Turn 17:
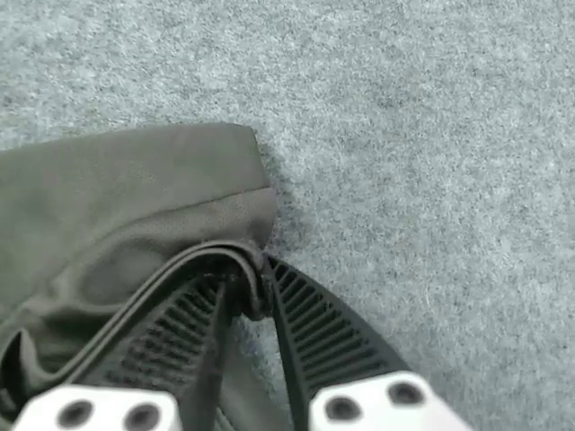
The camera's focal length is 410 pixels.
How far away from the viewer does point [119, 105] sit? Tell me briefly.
About 17.5 cm from the camera.
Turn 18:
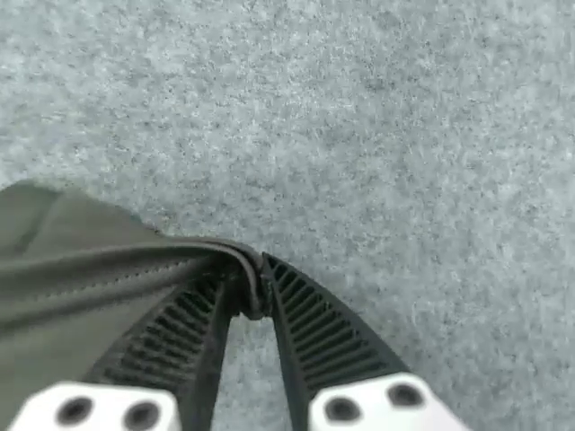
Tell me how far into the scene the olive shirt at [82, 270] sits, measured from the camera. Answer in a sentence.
It's 13.3 cm away.
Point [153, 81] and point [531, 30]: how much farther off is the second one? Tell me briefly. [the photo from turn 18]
3.3 cm more distance.
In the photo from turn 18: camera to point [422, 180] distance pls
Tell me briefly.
About 16.9 cm.
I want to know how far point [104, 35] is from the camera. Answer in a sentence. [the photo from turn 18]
It's 15.4 cm away.
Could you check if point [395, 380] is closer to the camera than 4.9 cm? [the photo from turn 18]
no
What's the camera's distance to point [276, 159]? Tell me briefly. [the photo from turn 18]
Close to 15.9 cm.
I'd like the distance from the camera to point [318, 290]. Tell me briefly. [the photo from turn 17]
Close to 11.1 cm.
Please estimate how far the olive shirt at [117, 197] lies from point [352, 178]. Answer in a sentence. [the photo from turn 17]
I'd say 10.2 cm.
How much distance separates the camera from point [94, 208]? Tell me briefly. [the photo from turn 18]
Estimated at 14.4 cm.
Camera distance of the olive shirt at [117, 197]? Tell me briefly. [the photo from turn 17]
Approximately 13.9 cm.
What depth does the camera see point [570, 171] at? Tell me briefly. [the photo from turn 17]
Around 21.5 cm.
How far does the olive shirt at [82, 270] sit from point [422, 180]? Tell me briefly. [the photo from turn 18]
Straight line: 13.2 cm.
